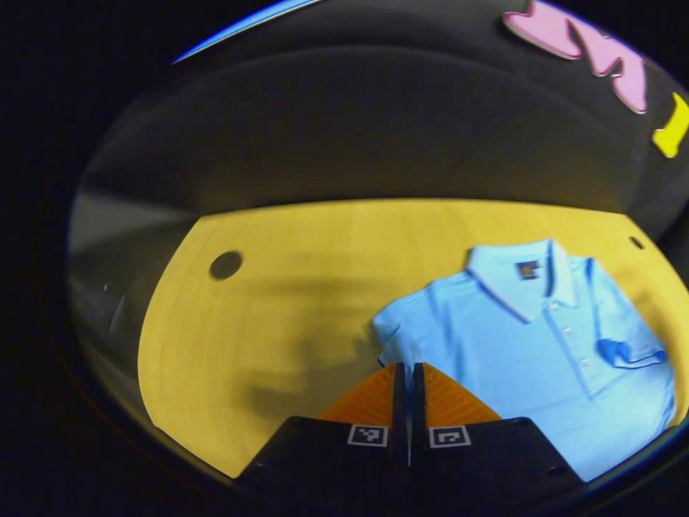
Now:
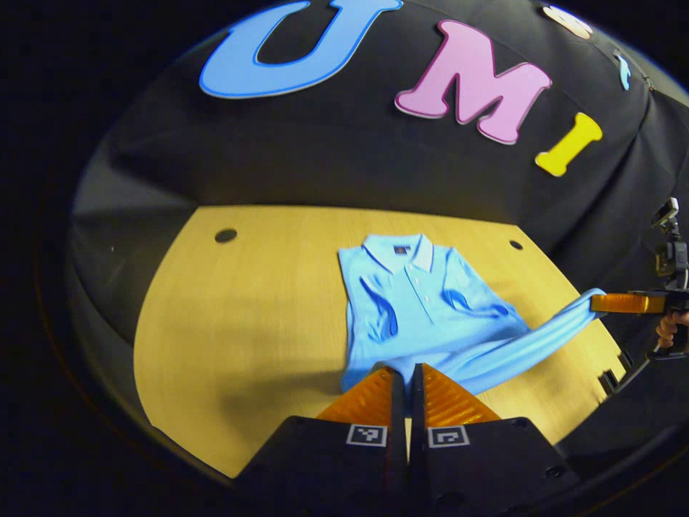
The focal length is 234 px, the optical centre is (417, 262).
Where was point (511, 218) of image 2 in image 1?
[620, 205]
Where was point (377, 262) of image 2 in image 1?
[497, 300]
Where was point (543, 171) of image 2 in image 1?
[659, 150]
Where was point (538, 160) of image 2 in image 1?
[655, 137]
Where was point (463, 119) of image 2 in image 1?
[590, 66]
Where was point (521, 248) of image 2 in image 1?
[642, 247]
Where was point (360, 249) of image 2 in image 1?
[463, 276]
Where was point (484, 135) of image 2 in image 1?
[619, 98]
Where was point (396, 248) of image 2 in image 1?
[520, 268]
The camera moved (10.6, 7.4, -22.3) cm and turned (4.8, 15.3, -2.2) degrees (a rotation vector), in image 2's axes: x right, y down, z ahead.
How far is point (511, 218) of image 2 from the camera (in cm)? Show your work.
Match in image 1: (620, 205)
Lens distortion: too large to triangulate
Depth ≈ 83.3 cm
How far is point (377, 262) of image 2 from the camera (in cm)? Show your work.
Match in image 1: (497, 300)
Lens distortion: too large to triangulate
Depth ≈ 48.0 cm
